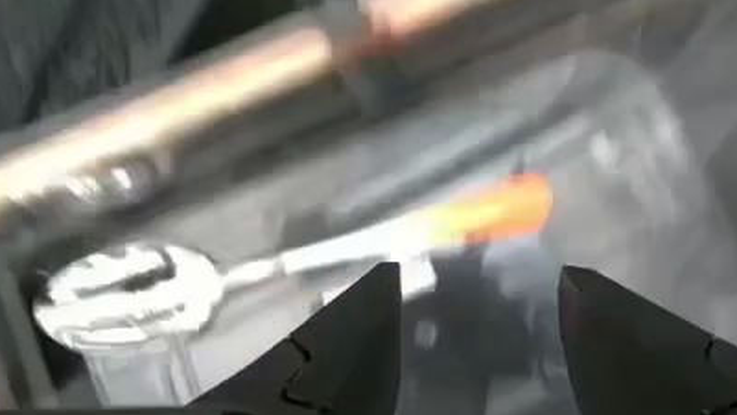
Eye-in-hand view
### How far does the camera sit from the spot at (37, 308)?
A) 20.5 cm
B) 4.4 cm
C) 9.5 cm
A

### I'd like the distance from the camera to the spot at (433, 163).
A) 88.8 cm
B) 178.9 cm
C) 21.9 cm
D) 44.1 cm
C

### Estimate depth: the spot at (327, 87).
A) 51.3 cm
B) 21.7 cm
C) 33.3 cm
B

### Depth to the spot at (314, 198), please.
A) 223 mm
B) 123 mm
A

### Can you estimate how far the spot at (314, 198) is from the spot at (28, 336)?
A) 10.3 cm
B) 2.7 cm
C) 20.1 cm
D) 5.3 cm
A

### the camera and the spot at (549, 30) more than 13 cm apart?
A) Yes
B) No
A

